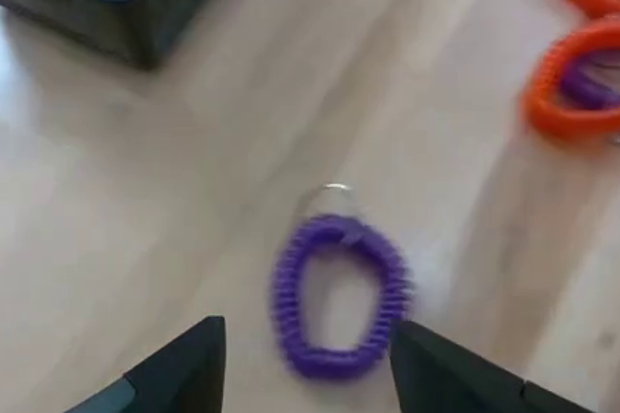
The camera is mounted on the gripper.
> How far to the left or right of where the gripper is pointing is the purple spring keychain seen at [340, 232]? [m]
0.013 m to the right.
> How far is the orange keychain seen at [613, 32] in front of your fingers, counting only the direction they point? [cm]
Approximately 10.9 cm.
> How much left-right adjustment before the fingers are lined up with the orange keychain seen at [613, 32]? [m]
0.123 m to the right.
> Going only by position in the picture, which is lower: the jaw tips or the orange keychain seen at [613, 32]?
The jaw tips.
